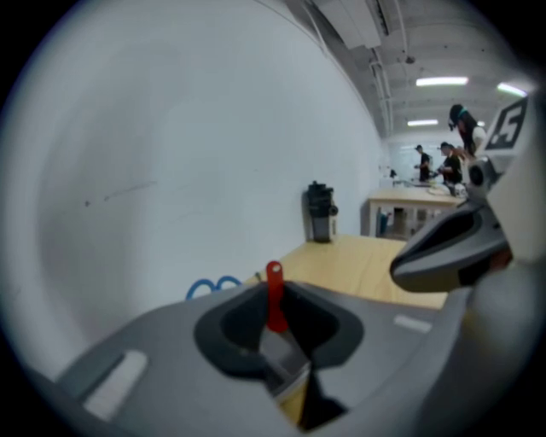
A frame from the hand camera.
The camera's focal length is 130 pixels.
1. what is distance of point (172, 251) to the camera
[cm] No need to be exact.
Roughly 18 cm from the viewpoint.
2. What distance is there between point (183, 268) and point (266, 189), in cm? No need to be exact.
Best guess: 25 cm.
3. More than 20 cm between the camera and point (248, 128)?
Yes
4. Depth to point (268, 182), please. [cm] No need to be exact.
That's 31 cm.
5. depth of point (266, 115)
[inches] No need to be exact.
It's about 11 in away.
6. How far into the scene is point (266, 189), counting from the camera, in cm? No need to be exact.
Approximately 31 cm.
